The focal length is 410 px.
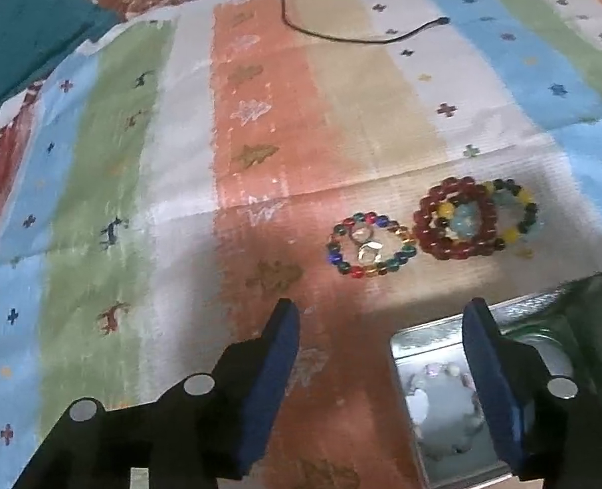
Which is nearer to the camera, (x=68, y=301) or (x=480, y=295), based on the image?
(x=480, y=295)

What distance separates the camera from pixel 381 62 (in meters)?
0.421

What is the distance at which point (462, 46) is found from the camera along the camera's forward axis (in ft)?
1.385

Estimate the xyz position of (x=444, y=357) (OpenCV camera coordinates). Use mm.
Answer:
(90, 75, 247)

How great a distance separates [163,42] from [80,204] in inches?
11.00

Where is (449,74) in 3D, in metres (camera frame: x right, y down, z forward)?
(0.157, -0.185, 0.396)

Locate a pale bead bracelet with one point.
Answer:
(438, 402)

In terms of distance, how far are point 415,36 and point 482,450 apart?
1.482 feet

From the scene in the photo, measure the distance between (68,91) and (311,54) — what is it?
350mm

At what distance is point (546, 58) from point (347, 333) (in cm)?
40.9

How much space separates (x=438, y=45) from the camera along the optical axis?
42.7 cm

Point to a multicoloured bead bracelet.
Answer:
(373, 246)

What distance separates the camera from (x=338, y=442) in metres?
0.231

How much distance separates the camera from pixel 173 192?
35.7 centimetres

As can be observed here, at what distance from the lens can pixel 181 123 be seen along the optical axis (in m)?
0.409

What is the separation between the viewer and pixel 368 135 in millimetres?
364

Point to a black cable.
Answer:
[347,40]

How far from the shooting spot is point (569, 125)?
1.087 ft

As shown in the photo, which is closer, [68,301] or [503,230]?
[503,230]

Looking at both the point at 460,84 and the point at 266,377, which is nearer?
the point at 266,377
